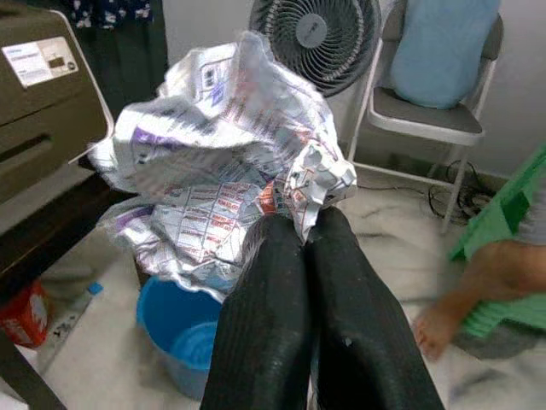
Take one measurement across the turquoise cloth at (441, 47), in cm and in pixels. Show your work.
Physical size ≈ 24.9 cm
Edges: (403, 38), (480, 57)
Apparent size = √((480 − 403)² + (57 − 38)²) = 79 px
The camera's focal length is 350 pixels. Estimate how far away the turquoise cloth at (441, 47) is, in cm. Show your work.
Distance = focal length × physical size ÷ apparent size = 350 × 24.9 ÷ 79 = 110.3 cm
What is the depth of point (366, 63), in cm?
64.7
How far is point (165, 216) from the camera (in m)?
0.120
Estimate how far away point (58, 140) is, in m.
0.499
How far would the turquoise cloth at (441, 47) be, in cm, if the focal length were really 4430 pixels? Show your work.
Distance = focal length × physical size ÷ apparent size = 4430 × 24.9 ÷ 79 = 1396.3 cm
